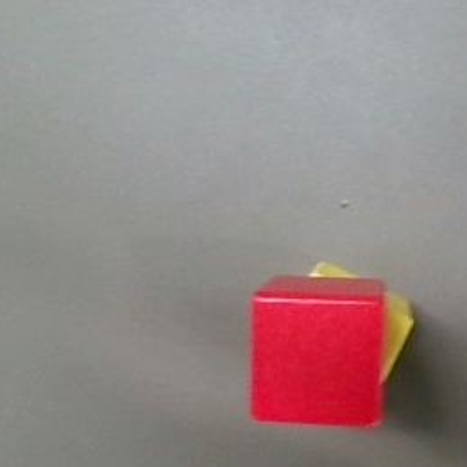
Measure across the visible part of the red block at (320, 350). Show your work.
Real size ~ 4.6 cm
Edge pixels: (251, 350), (380, 350)
Size in the image = 380 - 251 = 129 px
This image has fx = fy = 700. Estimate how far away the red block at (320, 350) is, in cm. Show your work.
Depth = focal length * real size / size in the image = 700 * 4.6 / 129 = 25.0 cm
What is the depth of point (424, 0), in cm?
33.1
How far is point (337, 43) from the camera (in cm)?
33.7
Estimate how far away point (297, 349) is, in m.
0.249
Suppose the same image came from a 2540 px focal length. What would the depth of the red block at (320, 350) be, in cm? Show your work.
Depth = focal length * real size / size in the image = 2540 * 4.6 / 129 = 90.6 cm
